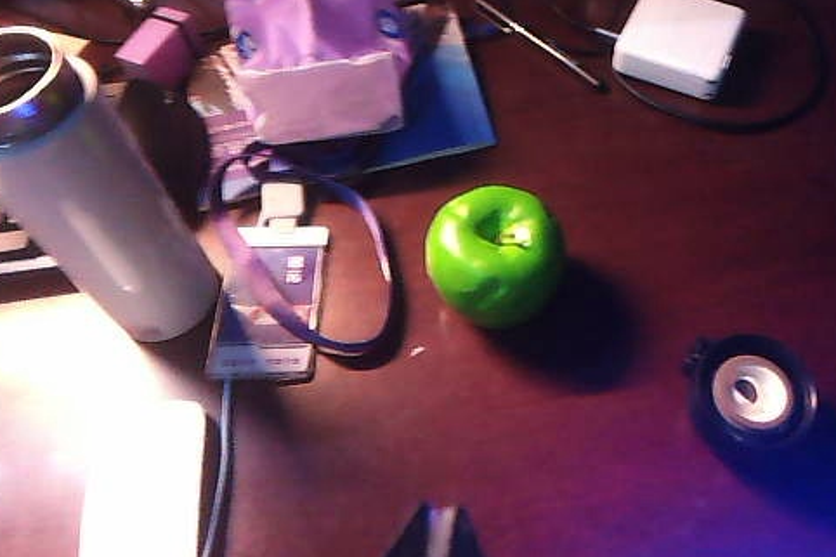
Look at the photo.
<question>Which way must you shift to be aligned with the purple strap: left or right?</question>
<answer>I'm going with left.</answer>
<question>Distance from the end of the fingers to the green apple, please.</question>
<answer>Approximately 333 mm.</answer>
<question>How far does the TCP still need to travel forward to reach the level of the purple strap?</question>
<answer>About 340 mm.</answer>
